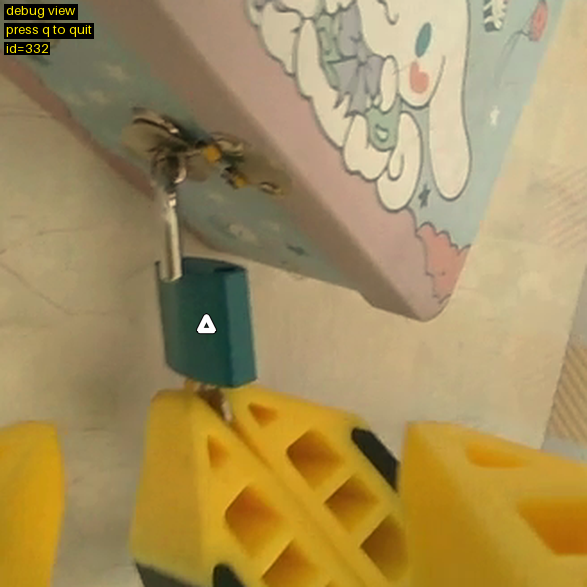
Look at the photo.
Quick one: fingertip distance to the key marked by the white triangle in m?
0.052 m
